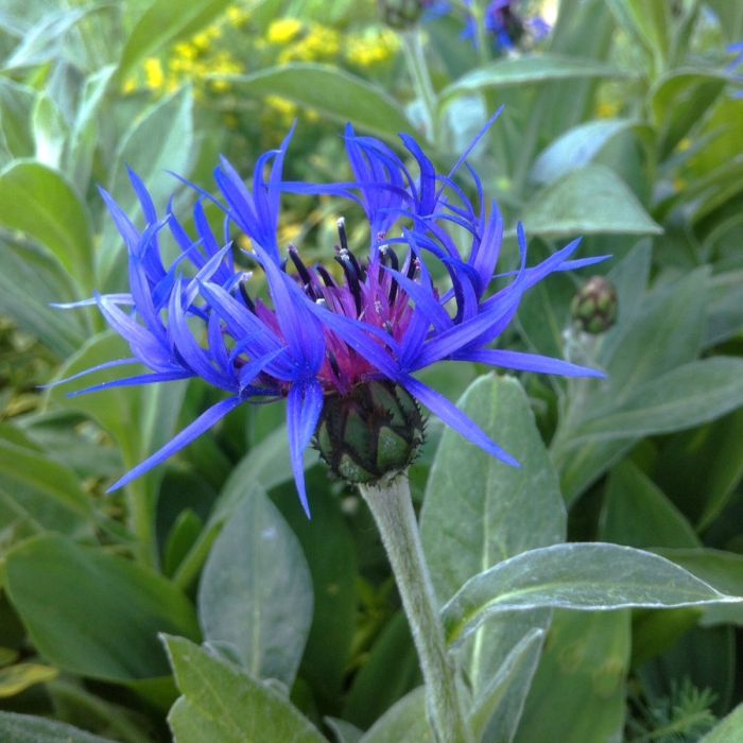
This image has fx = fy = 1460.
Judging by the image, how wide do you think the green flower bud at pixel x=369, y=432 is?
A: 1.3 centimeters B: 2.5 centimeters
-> A
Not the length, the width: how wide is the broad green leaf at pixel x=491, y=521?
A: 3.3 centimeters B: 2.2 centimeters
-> B
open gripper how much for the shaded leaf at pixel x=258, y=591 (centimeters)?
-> 1.9 centimeters
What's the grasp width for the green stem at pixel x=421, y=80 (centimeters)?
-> 0.4 centimeters
